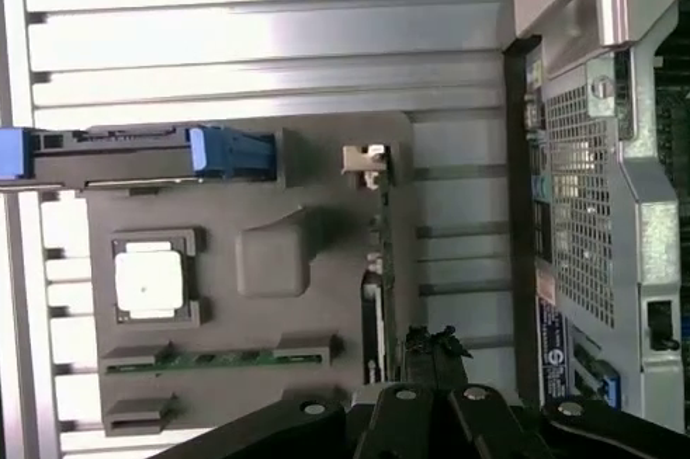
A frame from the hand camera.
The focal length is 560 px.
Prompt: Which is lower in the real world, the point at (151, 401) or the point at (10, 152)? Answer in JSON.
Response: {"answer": "point at (151, 401)"}

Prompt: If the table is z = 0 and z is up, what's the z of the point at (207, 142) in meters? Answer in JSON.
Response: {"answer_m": 0.163}

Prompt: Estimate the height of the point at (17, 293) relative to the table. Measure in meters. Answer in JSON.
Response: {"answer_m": 0.000}

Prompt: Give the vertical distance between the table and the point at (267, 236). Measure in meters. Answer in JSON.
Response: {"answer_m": 0.145}

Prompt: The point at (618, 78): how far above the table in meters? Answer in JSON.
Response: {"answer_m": 0.149}

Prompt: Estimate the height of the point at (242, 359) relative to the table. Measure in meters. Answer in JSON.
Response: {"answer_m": 0.022}

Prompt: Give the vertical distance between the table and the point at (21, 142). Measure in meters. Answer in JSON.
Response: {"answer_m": 0.160}

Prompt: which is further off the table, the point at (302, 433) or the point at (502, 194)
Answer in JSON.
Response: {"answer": "point at (302, 433)"}

